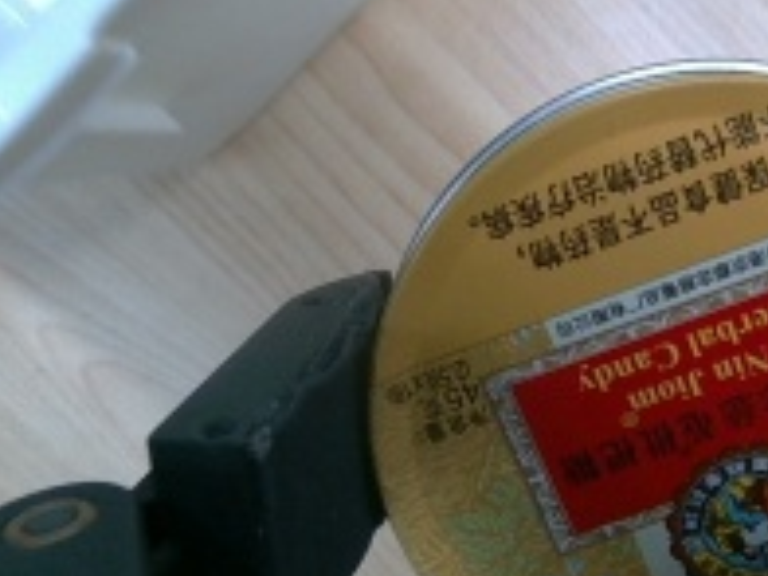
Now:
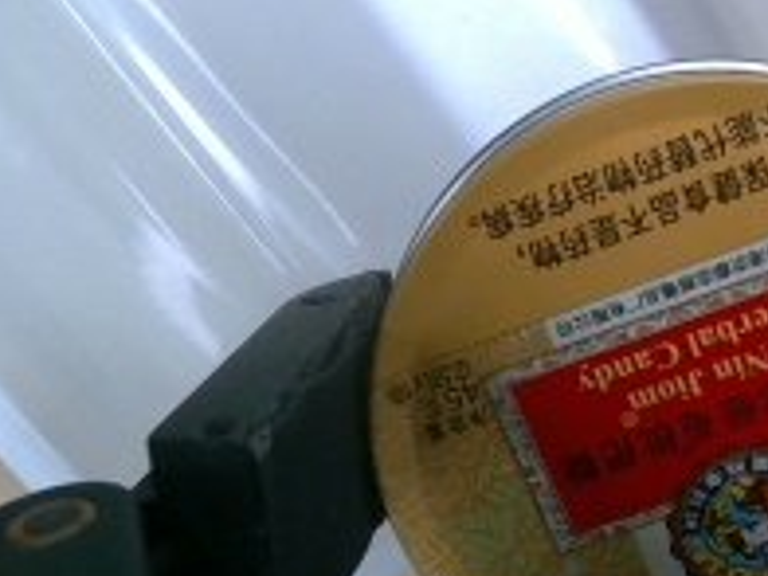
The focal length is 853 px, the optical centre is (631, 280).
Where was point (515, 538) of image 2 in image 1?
moved
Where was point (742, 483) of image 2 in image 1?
moved
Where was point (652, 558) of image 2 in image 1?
moved
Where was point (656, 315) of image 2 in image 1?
moved
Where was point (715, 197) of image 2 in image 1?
moved
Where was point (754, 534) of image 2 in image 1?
moved
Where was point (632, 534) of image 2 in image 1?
moved
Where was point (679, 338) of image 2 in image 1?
moved
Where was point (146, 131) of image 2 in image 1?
out of view
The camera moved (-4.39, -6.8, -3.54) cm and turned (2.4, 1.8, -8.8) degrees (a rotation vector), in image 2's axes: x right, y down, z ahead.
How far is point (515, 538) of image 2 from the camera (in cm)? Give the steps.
In image 1: it moved, so can't triangulate
Depth ≈ 7.4 cm
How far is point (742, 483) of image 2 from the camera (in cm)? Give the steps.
In image 1: it moved, so can't triangulate
Depth ≈ 7.4 cm
